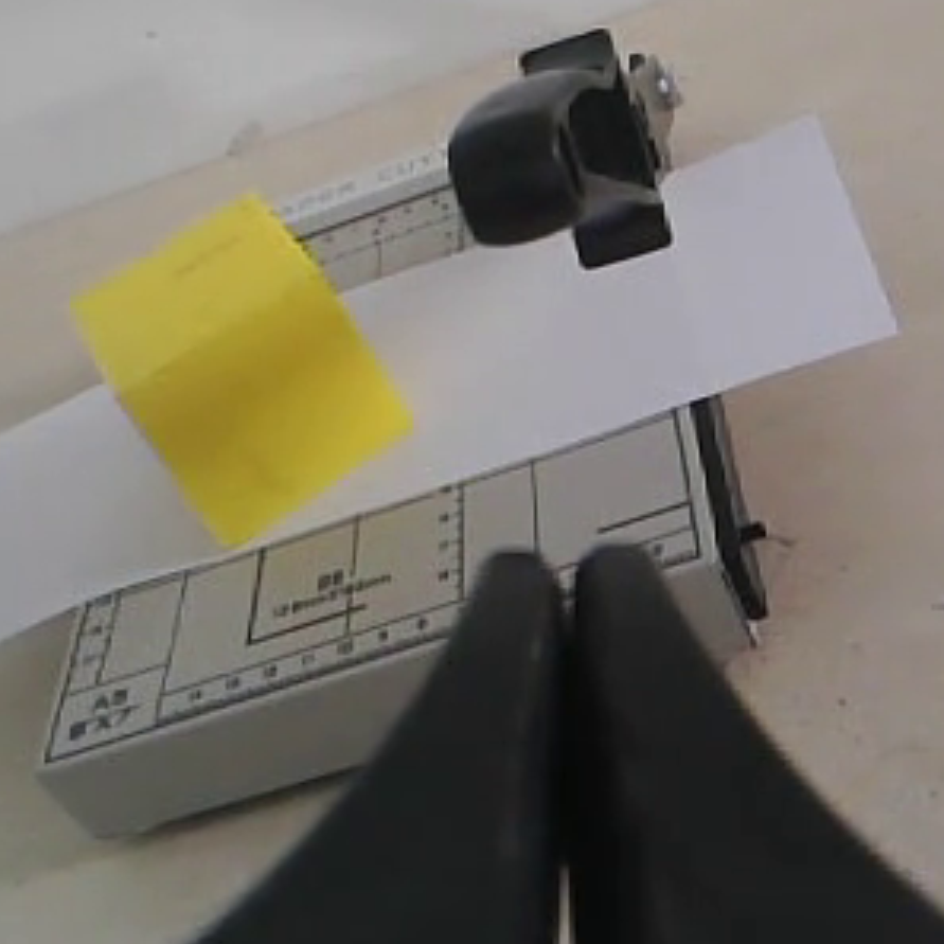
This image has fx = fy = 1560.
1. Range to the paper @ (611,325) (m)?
0.439
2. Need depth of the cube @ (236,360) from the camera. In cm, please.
40.2
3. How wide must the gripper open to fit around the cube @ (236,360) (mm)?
60
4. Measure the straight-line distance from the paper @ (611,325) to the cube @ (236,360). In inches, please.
4.1
